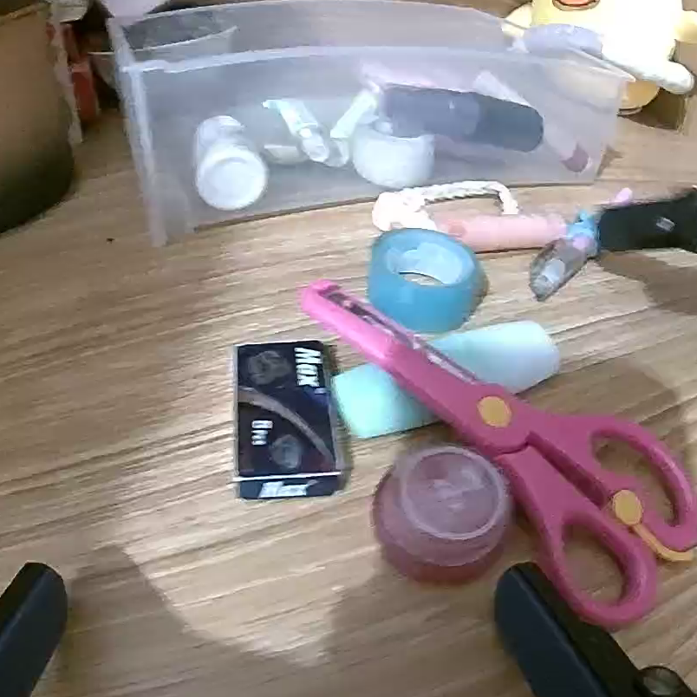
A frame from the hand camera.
If the photo is rotated 90 degrees clockwise, which ends up farther right: the mint eraser at (509, 357) or the pink jar at (443, 514)?
[a] the pink jar
[b] the mint eraser
Answer: b
To crop the mint eraser at (509, 357) out of the photo while keeping the pink jar at (443, 514), which edge should you trim from: bottom or top?
[a] top
[b] bottom
Answer: a
